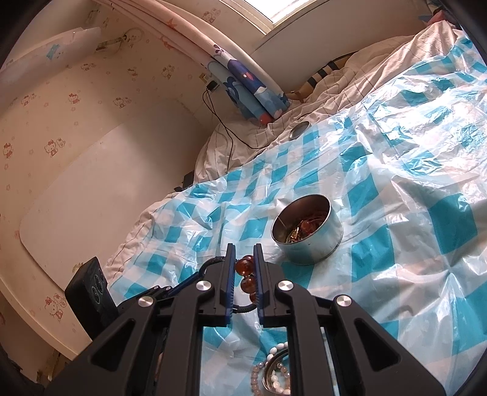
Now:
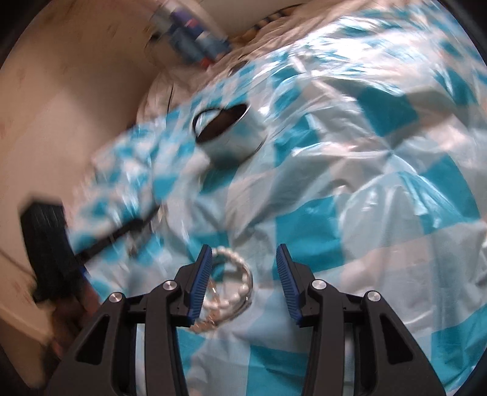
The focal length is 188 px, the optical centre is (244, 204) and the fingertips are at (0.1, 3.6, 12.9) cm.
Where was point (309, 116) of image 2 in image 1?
[388, 231]
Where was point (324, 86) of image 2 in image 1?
[401, 190]
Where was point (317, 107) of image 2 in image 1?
[394, 218]
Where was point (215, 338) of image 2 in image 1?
out of view
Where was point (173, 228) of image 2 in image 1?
[245, 318]
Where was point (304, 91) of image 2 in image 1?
[382, 192]
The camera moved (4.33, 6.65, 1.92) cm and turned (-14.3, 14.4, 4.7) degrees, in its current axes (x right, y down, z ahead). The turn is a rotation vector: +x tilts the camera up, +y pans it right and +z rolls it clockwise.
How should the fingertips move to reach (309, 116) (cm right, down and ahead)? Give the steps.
Match in image 1: (388, 231)
Lens distortion: too large to triangulate
Estimated depth ≈ 17.8 cm
Right of the camera ≈ 7.0 cm
Down from the camera ≈ -9.5 cm
From the fingertips = (right, down, depth) − fingertips = (7.0, -9.5, 17.8) − (0.1, 3.6, 12.9) = (6.9, -13.1, 4.9) cm
Would closing now pinch that exact spot? no
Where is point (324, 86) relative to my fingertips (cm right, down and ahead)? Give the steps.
Match in image 1: (401, 190)
Lens distortion: too large to triangulate
Estimated depth ≈ 18.0 cm
Right of the camera ≈ 9.8 cm
Down from the camera ≈ -14.4 cm
From the fingertips = (right, down, depth) − fingertips = (9.8, -14.4, 18.0) − (0.1, 3.6, 12.9) = (9.7, -18.0, 5.1) cm
Would closing now pinch that exact spot? no
